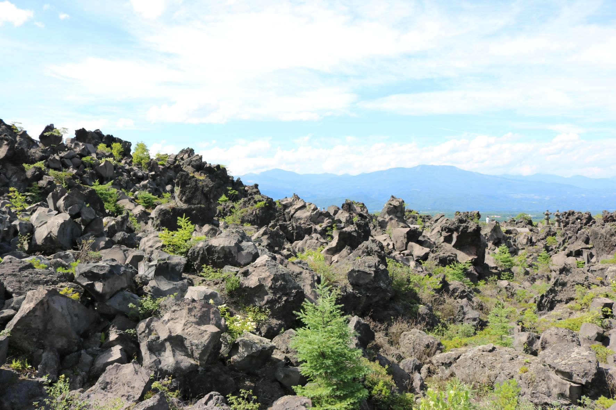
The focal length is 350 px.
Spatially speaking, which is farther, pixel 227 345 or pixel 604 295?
pixel 604 295

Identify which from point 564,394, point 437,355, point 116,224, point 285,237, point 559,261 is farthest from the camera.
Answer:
point 559,261

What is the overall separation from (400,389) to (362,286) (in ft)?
19.9

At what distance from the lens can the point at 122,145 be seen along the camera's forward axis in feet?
172

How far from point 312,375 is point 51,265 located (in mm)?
8617

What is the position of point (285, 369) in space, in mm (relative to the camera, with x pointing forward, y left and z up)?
(10297, 677, -4865)

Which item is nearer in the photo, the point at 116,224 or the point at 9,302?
the point at 9,302

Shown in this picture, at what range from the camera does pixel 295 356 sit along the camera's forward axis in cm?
1067

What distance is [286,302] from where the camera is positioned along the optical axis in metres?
13.0

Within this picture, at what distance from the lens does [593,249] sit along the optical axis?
3562 centimetres

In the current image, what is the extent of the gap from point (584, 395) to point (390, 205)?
119 ft

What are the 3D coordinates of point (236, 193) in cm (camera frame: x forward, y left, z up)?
(4672, 958, 160)

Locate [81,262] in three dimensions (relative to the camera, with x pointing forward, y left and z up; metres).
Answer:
(12.17, 7.89, -2.02)

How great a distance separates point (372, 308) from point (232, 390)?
10.3 metres

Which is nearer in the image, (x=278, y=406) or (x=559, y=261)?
(x=278, y=406)

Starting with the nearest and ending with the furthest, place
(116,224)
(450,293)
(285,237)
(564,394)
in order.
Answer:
(564,394) → (116,224) → (450,293) → (285,237)

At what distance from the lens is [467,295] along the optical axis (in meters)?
23.4

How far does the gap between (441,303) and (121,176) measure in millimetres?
35878

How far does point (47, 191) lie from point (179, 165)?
24.1m

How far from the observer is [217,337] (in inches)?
379

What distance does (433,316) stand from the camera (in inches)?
751

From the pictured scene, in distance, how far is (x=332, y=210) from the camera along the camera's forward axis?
1821 inches

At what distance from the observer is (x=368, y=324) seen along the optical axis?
47.2 ft
